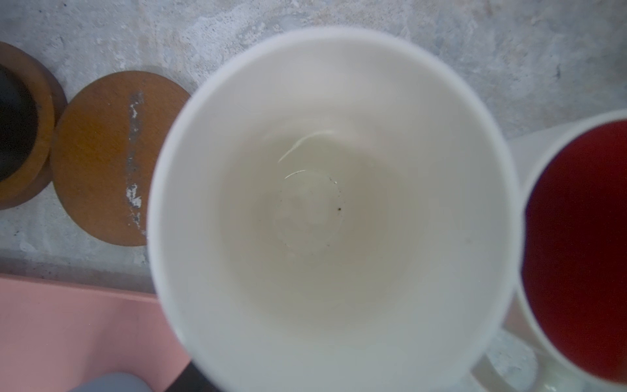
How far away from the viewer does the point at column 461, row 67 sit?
about 16.4 centimeters
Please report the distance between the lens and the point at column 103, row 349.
about 15.3 centimeters
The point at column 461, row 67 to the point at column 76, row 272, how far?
about 31.6 centimeters
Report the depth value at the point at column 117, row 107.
about 15.2 centimeters
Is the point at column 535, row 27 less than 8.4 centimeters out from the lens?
no
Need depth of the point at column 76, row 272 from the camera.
about 15.8 centimeters
